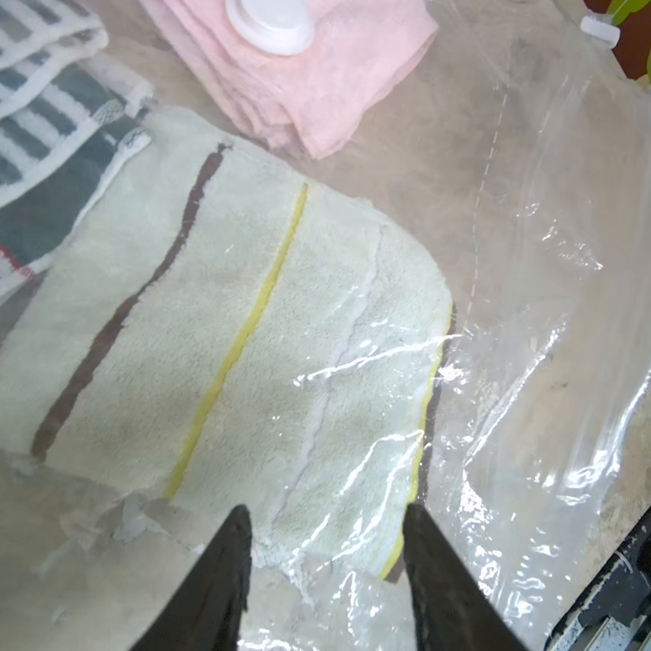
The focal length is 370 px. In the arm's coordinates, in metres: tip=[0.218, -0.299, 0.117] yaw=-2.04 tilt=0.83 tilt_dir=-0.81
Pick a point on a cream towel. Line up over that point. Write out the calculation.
Cream towel: pixel (255, 391)
Where the gripper would land: (276, 491)
Offset right in the image: about -0.013 m
Offset up in the image: about 0.039 m
Image right, in the arm's axes = (cos(yaw), sin(yaw)) = (cos(-2.04), sin(-2.04)) = (-0.452, -0.892)
Image up, in the arm's axes = (-sin(yaw), cos(yaw)) = (0.892, -0.452)
Move = offset right * image right + offset up * image up = -0.013 * (-0.452, -0.892) + 0.039 * (0.892, -0.452) = (0.041, -0.006) m
Target = tip + move = (0.218, -0.299) + (0.041, -0.006) = (0.259, -0.305) m
Distance to move = sqrt(0.041^2 + (-0.006)^2) = 0.041 m
Lined up already (within 0.02 m)? 0.041 >= 0.02, so no
